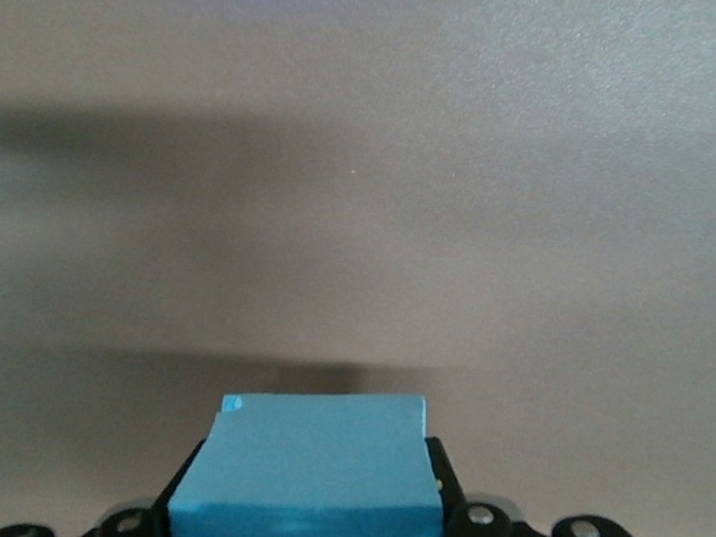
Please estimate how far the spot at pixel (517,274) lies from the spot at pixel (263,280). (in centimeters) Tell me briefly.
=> 8.6 cm
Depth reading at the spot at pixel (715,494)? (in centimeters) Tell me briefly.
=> Maybe 21.3 cm.
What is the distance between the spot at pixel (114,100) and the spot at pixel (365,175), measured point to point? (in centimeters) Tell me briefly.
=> Close to 8.3 cm.
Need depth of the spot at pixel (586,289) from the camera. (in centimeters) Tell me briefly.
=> Depth: 19.1 cm.
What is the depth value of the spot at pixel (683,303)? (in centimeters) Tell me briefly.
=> Its depth is about 19.2 cm.
